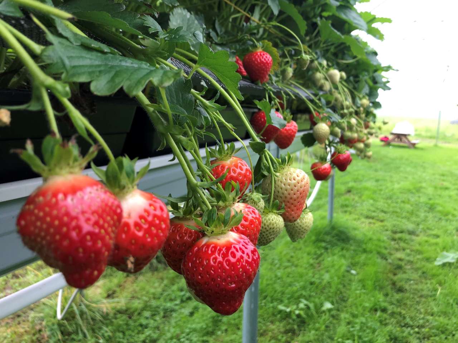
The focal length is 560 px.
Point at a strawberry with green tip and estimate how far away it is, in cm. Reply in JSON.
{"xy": [68, 214], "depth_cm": 20.2}
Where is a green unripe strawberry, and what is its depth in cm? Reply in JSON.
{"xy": [270, 228], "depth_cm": 40.1}
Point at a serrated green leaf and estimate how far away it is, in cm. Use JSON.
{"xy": [104, 69], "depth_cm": 22.9}
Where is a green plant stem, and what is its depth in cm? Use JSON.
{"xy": [175, 151], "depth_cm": 26.2}
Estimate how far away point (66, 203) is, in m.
0.202
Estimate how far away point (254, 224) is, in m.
0.332
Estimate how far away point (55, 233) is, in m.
0.201
